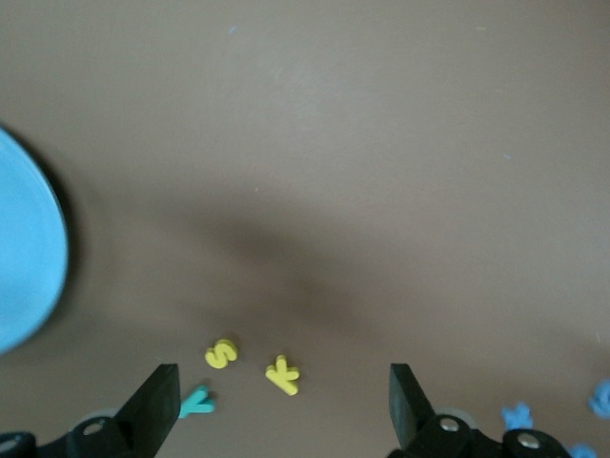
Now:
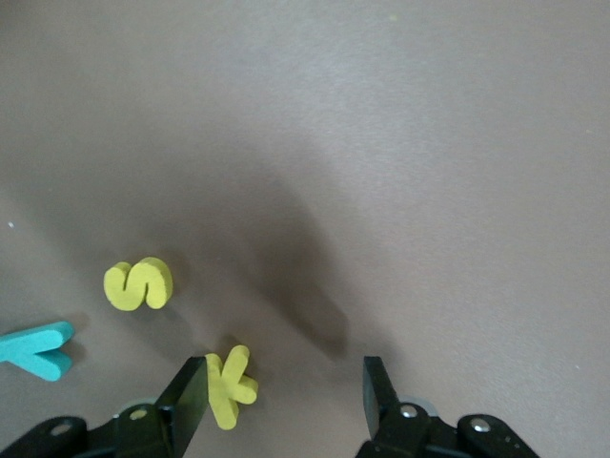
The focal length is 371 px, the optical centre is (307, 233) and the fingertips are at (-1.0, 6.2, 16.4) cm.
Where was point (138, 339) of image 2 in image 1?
[235, 378]
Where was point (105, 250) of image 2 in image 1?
[200, 347]
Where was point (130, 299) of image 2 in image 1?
[221, 361]
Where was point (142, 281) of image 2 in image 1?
[221, 351]
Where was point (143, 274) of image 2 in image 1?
[220, 349]
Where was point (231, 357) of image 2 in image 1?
[277, 362]
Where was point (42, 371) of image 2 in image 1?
[204, 410]
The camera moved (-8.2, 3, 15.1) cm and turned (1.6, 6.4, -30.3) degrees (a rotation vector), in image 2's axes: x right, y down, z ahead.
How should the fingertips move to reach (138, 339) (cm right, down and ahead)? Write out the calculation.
In image 1: (235, 378)
Lens distortion: small, but the parallax is too slight for a reliable depth
Estimated depth ≈ 15.9 cm
Right of the camera = (x − centre x) × depth ÷ focal length = (138 − 307) × 15.9 ÷ 371 = -7.2 cm
Down from the camera = (y − centre y) × depth ÷ focal length = (339 − 233) × 15.9 ÷ 371 = 4.5 cm
From the fingertips = (right, down, depth) − fingertips = (-7.2, 4.5, 15.9) − (-1.0, 6.2, 16.4) = (-6.2, -1.7, -0.5) cm
Between the fingers? no
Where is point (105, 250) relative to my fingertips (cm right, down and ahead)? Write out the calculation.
In image 1: (200, 347)
Lens distortion: small
Without the rotation = (200, 347) rotated by (-1.6, -6.4, 30.3) degrees = (105, 279)
Shift in y = 279 − 250 = 29 px
Pixels from centre = 279 − 233 = 46 px
Depth = (focal length × move down − pixels from centre × move ahead) ÷ shift = (371 × 3 − 46 × 15.1) ÷ 29 = (1113 − 694.6) ÷ 29 = 418.4 ÷ 29 = 14.4 cm
Right of the camera = (x − centre x) × depth ÷ focal length = (105 − 307) × 14.4 ÷ 371 = -7.8 cm
Down from the camera = (y − centre y) × depth ÷ focal length = (250 − 233) × 14.4 ÷ 371 = 0.7 cm
From the fingertips = (right, down, depth) − fingertips = (-7.8, 0.7, 14.4) − (-1.0, 6.2, 16.4) = (-6.8, -5.5, -2.0) cm
Between the fingers? no
